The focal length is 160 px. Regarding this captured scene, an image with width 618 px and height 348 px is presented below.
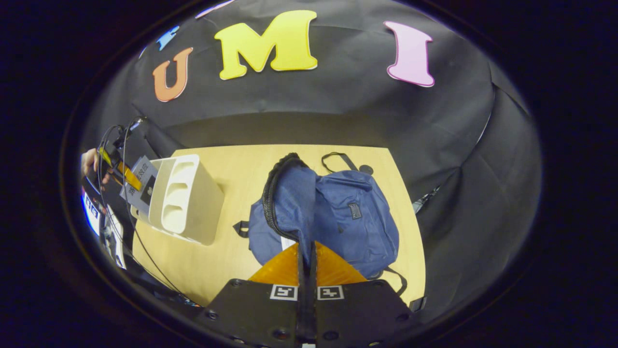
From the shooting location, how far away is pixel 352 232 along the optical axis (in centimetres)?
35.7

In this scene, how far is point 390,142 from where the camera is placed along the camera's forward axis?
0.56m

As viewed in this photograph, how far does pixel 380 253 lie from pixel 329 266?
0.976ft

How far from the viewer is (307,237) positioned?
132 mm

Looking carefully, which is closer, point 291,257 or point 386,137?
point 291,257

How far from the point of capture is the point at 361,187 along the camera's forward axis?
16.74 inches

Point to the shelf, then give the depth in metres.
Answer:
(188, 198), 0.272 metres

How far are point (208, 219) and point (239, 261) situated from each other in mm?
155

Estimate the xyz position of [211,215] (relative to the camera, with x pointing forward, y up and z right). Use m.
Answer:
(0.371, -0.122, -0.283)

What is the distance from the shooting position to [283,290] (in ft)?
0.20

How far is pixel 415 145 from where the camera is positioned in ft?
1.70

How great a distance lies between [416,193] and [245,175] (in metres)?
0.89

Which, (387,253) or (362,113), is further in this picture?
(362,113)

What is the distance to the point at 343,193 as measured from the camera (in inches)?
16.82

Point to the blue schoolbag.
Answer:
[348,218]

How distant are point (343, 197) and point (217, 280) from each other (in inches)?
17.88

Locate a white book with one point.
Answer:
(287, 242)

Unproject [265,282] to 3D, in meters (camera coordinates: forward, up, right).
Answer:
(0.072, -0.073, -0.027)

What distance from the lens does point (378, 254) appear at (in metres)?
0.31

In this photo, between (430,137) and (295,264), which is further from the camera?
(430,137)
